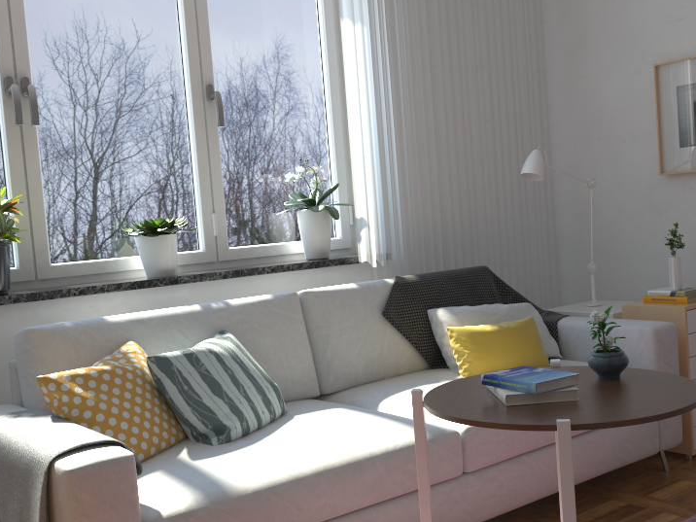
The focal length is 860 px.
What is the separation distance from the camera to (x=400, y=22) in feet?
12.8

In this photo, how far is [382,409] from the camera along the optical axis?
9.86 ft

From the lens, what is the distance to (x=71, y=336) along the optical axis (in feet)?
8.96

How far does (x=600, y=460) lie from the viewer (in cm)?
306

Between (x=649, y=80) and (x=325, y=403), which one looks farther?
(x=649, y=80)

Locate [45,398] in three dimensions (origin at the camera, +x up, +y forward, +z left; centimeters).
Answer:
(-39, 243, 85)

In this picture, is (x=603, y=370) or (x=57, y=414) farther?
(x=57, y=414)

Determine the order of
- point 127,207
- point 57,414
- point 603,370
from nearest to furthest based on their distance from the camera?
point 603,370 < point 57,414 < point 127,207

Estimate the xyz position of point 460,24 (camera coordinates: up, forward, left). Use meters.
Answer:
(1.13, 4.15, -0.54)

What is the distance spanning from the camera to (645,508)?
302cm

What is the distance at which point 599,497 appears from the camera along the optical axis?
3.18 meters

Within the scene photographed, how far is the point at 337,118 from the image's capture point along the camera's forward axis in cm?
406

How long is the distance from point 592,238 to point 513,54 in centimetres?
103

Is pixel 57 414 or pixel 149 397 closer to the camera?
pixel 57 414

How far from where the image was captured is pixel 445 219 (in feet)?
13.5

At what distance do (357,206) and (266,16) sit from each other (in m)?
0.95

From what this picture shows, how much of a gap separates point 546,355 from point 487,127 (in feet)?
4.51

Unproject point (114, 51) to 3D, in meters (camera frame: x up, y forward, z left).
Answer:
(0.83, 3.45, 0.93)

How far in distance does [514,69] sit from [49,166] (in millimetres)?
2342

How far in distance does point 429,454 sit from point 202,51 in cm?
200

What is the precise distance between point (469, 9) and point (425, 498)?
111 inches

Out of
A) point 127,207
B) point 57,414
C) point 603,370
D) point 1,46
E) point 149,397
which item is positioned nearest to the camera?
point 603,370

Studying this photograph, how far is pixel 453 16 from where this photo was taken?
4114mm
